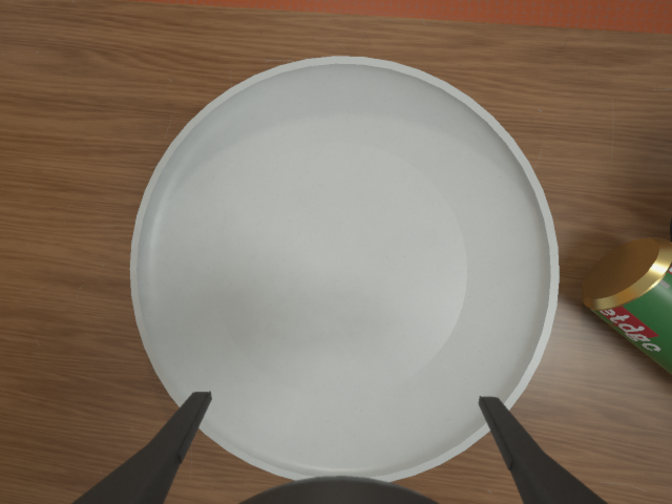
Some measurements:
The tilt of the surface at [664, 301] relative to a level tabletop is 17°.
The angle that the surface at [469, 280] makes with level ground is 7°.
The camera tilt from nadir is 5°.
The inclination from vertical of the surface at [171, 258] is 75°.
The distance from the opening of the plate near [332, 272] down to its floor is 1.8 cm.
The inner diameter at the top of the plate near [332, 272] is 26.2 cm.
